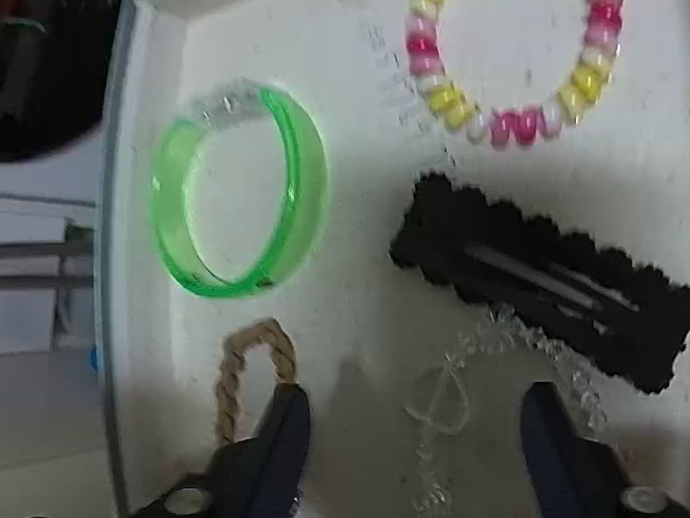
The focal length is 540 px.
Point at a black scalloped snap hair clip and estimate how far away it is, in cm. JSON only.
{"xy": [550, 268], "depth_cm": 12.9}
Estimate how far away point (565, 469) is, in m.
0.088
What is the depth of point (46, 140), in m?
0.651
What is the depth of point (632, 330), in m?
0.120
